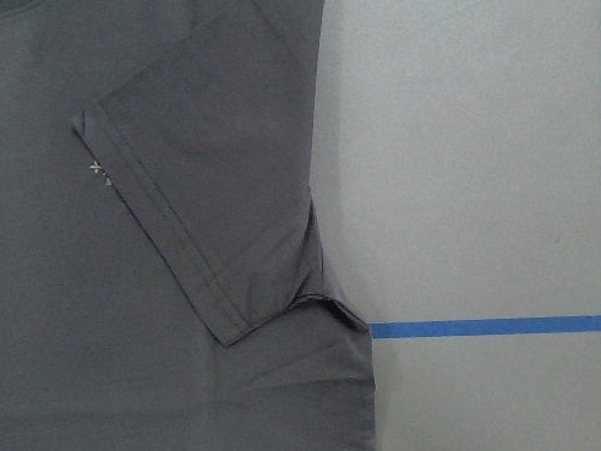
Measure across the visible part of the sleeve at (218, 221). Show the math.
Physical span ≈ 19.8 cm
Endpoints: (193, 28), (234, 342)
Apparent span = √((234 − 193)² + (342 − 28)²) = 317 px
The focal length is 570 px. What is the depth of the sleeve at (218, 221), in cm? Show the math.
Depth = focal length × physical span / apparent span = 570 × 19.8 / 317 = 35.6 cm
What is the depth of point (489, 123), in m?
0.35
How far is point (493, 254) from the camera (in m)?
0.35
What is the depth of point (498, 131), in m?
0.35
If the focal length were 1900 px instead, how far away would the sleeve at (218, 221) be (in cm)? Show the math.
Depth = focal length × physical span / apparent span = 1900 × 19.8 / 317 = 118.7 cm
